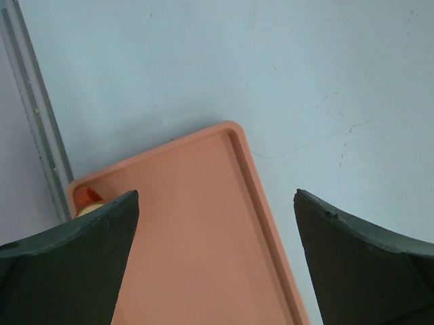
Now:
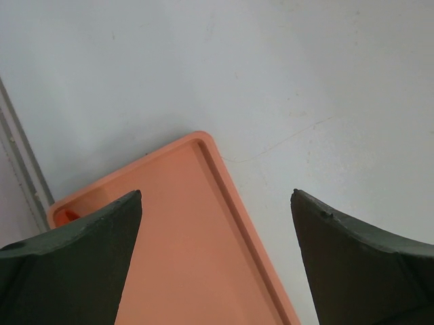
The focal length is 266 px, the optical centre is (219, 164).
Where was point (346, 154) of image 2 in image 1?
[381, 162]
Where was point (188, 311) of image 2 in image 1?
[199, 305]
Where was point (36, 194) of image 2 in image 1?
[55, 169]
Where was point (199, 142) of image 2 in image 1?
[229, 132]
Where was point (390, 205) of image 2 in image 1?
[422, 220]
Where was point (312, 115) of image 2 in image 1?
[350, 117]
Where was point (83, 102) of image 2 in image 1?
[113, 79]
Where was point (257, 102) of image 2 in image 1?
[293, 97]
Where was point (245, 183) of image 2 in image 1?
[271, 180]
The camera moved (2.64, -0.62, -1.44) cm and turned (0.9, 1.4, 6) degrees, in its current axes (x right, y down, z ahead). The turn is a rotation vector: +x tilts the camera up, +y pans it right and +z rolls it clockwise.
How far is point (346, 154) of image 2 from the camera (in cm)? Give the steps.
In image 1: (381, 162)
Lens distortion: small
With the camera's turn undone = (381, 162) rotated by (-0.9, -1.4, -6) degrees = (371, 150)
Shift in x = 371 - 346 = 25 px
Pixels from centre = 371 - 219 = 152 px
Depth = (focal length · move right - pixels from centre · move ahead) / shift = (266 · 2.64 - 152 · (-1.44)) / 25 = (702.24 - (-218.88)) / 25 = 921.12 / 25 = 36.8 cm
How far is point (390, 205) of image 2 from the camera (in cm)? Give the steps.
In image 1: (422, 220)
Lens distortion: small
With the camera's turn undone = (422, 220) rotated by (-0.9, -1.4, -6) degrees = (417, 202)
Shift in x = 417 - 390 = 27 px
Pixels from centre = 417 - 219 = 198 px
Depth = (focal length · move right - pixels from centre · move ahead) / shift = (266 · 2.64 - 198 · (-1.44)) / 27 = (702.24 - (-285.12)) / 27 = 987.36 / 27 = 36.6 cm
